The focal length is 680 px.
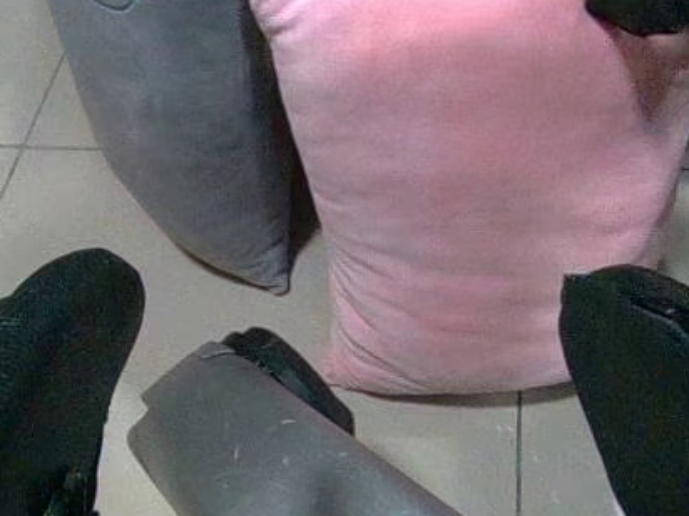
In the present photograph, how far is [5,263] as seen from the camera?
0.690 metres

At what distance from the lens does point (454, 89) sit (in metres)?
0.381

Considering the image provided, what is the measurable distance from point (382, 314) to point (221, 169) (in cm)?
16.8

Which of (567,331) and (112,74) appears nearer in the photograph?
(567,331)

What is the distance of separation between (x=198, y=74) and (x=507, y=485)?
0.400 meters

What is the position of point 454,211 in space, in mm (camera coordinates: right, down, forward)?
(69, -30, 436)

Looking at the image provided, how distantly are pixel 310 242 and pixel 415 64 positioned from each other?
30.3cm

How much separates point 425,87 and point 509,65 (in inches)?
1.81

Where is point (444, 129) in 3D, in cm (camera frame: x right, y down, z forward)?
(5.8, -7.5, 39.7)

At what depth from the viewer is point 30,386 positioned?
65 mm

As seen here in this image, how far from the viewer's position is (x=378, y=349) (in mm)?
569

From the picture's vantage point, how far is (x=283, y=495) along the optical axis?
20.4cm

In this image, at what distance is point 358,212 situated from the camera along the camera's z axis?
471 mm

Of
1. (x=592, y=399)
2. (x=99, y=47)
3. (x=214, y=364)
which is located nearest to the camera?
(x=592, y=399)

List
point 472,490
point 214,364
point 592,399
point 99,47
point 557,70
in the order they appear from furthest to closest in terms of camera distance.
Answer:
point 472,490 > point 99,47 > point 557,70 > point 214,364 > point 592,399

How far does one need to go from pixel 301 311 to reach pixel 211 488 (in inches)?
16.33

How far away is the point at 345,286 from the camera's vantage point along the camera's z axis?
1.775 feet

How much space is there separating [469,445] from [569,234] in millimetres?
219

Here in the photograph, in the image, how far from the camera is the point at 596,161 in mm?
404

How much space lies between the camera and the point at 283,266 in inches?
25.46

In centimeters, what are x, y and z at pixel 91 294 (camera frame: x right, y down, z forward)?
(-3.1, 0.5, 8.1)

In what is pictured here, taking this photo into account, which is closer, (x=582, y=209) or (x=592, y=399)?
(x=592, y=399)

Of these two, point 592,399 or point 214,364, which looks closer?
point 592,399
